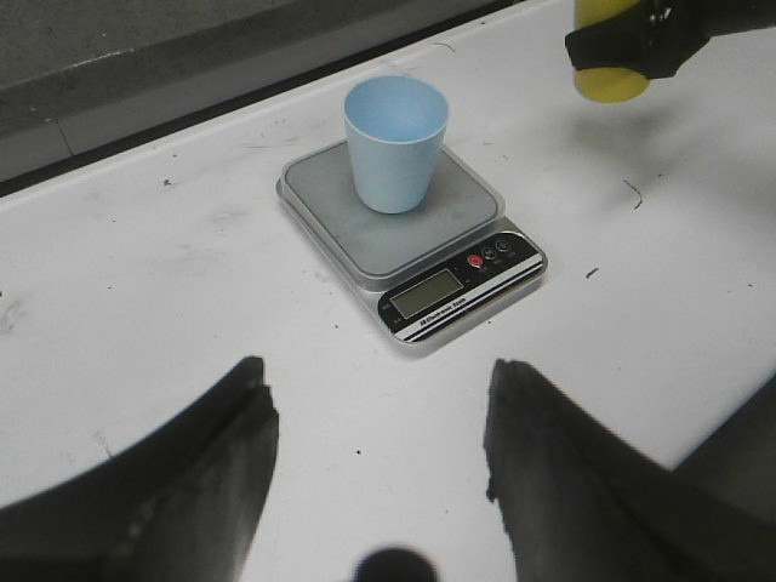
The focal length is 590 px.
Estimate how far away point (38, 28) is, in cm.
50.1
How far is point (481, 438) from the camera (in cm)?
39.2
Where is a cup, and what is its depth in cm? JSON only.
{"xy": [397, 114], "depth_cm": 45.4}
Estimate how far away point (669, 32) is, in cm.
40.6
